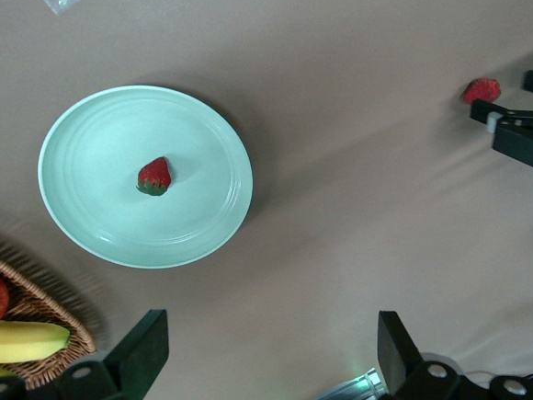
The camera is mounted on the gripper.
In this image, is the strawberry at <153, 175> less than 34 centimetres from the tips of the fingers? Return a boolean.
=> True
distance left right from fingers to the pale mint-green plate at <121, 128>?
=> 16.0 centimetres left
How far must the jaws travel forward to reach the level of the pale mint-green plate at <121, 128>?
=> ~18.9 centimetres
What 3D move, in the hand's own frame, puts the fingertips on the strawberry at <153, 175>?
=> 12.9 centimetres left, 5.4 centimetres up, 18.7 centimetres forward
